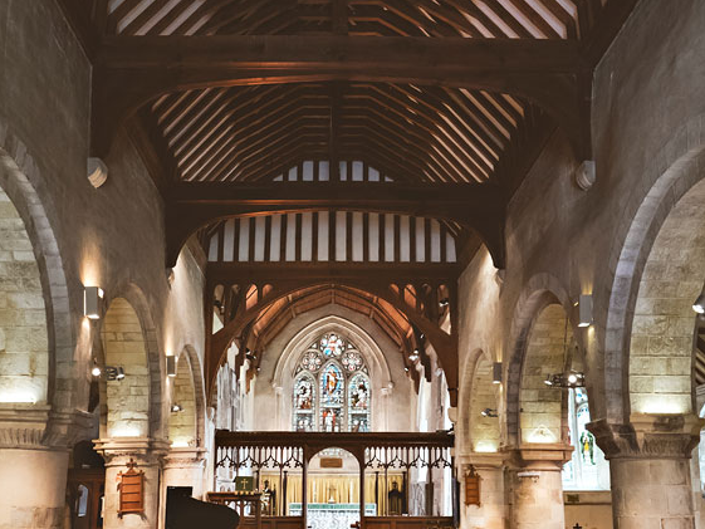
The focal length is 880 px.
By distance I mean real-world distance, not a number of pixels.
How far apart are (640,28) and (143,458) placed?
7638 mm

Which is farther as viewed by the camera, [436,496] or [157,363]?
[436,496]

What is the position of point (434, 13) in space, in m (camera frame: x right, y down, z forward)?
(0.88, -2.71, 9.62)

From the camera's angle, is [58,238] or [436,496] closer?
[58,238]

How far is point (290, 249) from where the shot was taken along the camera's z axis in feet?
51.0

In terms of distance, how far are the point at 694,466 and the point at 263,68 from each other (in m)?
9.73

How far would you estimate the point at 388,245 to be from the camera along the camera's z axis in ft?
51.0

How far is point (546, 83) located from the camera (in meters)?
8.40

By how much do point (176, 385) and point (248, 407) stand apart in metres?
10.3

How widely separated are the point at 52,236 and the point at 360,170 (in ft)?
28.7

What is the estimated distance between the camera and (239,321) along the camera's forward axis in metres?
15.6

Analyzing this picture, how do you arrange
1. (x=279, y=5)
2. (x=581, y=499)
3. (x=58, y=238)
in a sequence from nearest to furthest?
(x=58, y=238) < (x=279, y=5) < (x=581, y=499)

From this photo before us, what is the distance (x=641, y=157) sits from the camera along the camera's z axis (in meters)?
6.79

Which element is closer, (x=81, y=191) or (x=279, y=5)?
(x=81, y=191)

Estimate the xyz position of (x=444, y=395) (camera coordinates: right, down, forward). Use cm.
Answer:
(202, 289, 1940)

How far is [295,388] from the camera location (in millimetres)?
26372

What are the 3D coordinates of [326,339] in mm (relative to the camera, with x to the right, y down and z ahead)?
(-804, 2293, 26681)

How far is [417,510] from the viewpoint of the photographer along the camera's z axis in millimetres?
22442

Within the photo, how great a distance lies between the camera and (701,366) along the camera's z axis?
12.9 metres

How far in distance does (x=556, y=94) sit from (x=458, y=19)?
165cm

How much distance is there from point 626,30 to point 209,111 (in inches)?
218

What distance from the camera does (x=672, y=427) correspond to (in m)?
7.02

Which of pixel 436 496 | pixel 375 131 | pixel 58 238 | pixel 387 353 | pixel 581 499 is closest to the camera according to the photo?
pixel 58 238
